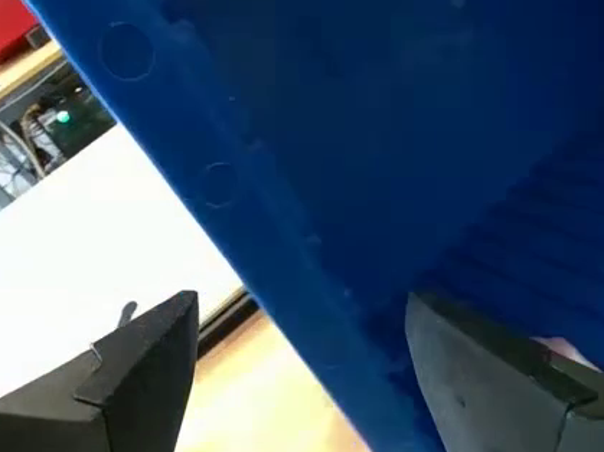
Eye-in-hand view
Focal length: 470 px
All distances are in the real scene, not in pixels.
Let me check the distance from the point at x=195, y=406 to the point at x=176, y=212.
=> 13.1 inches
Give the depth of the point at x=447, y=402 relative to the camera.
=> 3.5 inches
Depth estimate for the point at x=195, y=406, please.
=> 17.2 inches
